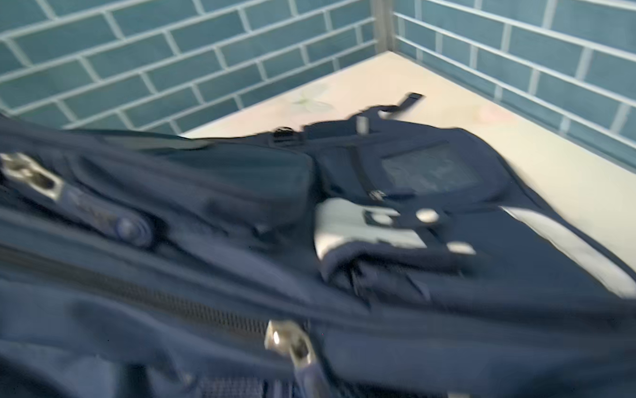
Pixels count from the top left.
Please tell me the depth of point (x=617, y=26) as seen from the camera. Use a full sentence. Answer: Point (x=617, y=26) lies at roughly 314mm from the camera.
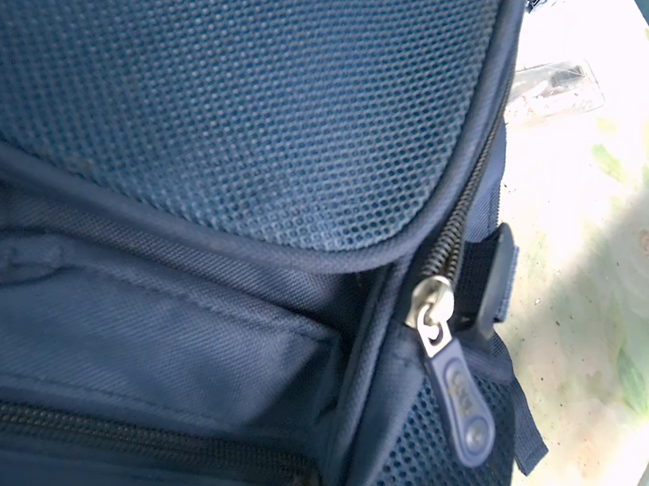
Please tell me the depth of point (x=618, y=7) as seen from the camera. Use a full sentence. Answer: Point (x=618, y=7) lies at roughly 397mm from the camera.
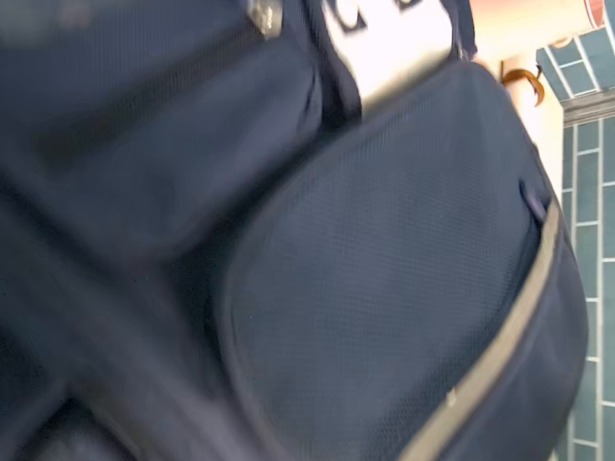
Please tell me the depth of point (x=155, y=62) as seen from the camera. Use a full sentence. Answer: Point (x=155, y=62) lies at roughly 135mm from the camera.
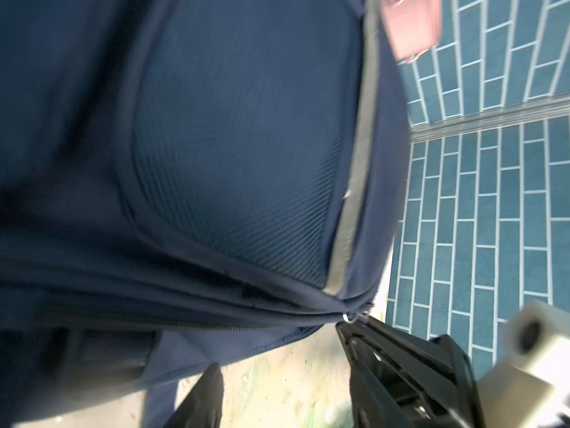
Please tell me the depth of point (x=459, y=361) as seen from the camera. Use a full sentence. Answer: Point (x=459, y=361) lies at roughly 167mm from the camera.
